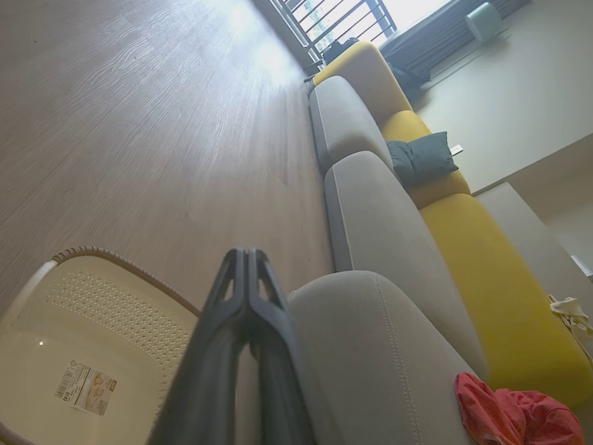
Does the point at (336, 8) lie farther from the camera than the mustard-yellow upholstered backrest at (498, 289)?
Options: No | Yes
Yes
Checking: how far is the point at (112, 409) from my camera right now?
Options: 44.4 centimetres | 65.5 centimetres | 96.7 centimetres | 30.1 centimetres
44.4 centimetres
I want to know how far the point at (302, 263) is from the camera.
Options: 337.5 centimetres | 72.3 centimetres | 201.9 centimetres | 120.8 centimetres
120.8 centimetres
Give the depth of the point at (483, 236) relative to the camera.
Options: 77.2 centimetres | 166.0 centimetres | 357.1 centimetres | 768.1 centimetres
166.0 centimetres
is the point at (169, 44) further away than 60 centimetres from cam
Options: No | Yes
Yes
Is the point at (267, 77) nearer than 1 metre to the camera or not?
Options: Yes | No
No
